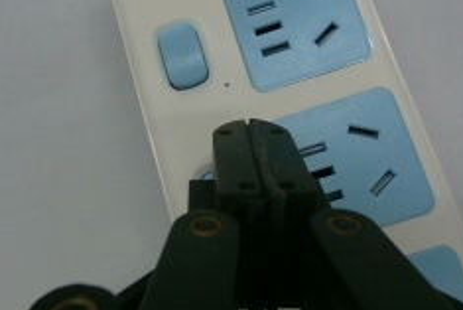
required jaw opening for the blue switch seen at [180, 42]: 1 cm
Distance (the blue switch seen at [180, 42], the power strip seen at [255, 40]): 2 cm
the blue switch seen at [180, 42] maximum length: 2 cm
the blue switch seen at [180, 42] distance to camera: 12 cm
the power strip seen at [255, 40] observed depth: 12 cm
